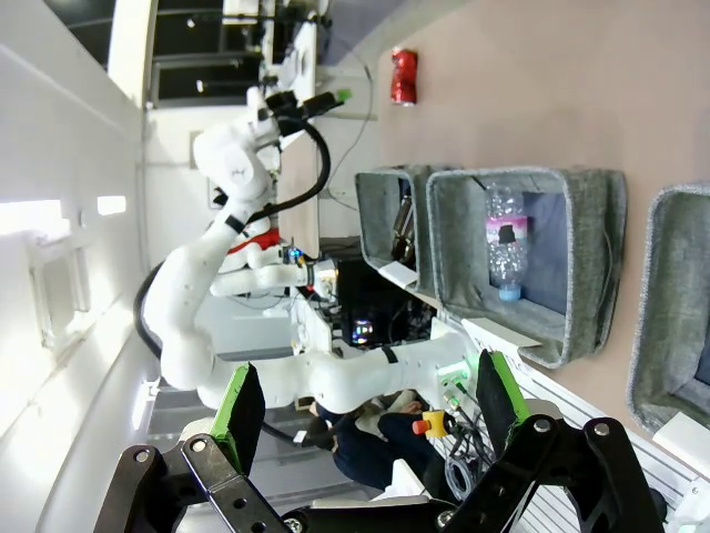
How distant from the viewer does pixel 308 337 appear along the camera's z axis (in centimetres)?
236.4

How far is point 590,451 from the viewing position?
9.3cm

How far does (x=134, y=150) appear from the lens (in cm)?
445.6

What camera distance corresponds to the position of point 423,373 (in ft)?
3.095

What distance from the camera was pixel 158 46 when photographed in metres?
4.562

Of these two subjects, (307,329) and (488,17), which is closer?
(488,17)

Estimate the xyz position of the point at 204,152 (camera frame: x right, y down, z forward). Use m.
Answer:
(-0.310, -0.250, 0.769)

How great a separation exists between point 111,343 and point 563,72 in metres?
4.062

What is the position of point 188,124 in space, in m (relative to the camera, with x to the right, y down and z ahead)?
(-2.353, -2.096, 5.095)

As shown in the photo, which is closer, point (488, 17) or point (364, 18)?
point (488, 17)

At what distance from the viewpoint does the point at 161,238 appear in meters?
5.325

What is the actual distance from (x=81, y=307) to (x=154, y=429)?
209.7 centimetres

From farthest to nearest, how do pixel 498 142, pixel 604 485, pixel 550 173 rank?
pixel 498 142 → pixel 550 173 → pixel 604 485

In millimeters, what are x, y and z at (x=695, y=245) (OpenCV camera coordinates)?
(309, -26, 274)

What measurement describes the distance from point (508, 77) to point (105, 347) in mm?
3828

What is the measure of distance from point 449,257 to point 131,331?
4.456m

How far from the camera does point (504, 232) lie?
523 mm

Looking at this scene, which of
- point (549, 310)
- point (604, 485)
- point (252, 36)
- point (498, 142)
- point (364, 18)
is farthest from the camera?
point (252, 36)

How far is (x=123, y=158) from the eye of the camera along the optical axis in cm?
402.6

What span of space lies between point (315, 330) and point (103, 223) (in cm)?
260.7

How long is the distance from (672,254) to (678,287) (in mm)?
34

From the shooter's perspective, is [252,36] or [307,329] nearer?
[307,329]

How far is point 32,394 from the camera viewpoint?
1.767 metres
